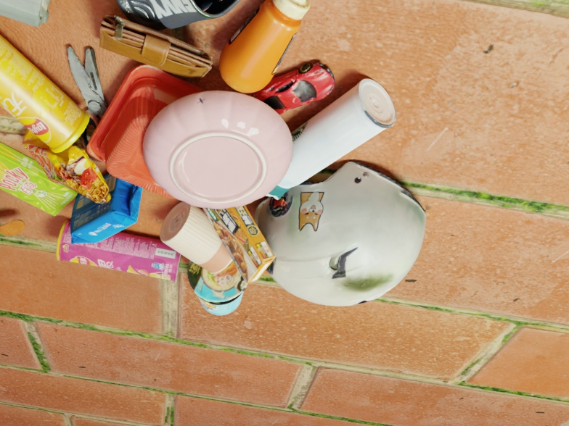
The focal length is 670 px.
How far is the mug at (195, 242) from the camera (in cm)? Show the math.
Edges: (165, 216), (232, 261)
Actual size: about 13.2 cm
Size in the image = sqrt((232 - 165)^2 + (261 - 216)^2) = 81 px
Distance from the camera = focal length * actual size / size in the image = 670 * 13.2 / 81 = 109.2 cm
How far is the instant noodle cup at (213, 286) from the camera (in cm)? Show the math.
Edges: (189, 283), (247, 283)
Actual size: about 10.3 cm
Size in the image = 247 - 189 = 58 px
Distance from the camera = focal length * actual size / size in the image = 670 * 10.3 / 58 = 119.0 cm
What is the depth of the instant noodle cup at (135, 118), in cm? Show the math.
Edges: (166, 72), (124, 180)
Actual size: about 15.7 cm
Size in the image = sqrt((166 - 124)^2 + (180 - 72)^2) = 116 px
Distance from the camera = focal length * actual size / size in the image = 670 * 15.7 / 116 = 90.7 cm
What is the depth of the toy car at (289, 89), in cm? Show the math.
Edges: (260, 100), (329, 67)
Actual size: about 9.6 cm
Size in the image = sqrt((329 - 260)^2 + (100 - 67)^2) = 76 px
Distance from the camera = focal length * actual size / size in the image = 670 * 9.6 / 76 = 84.6 cm
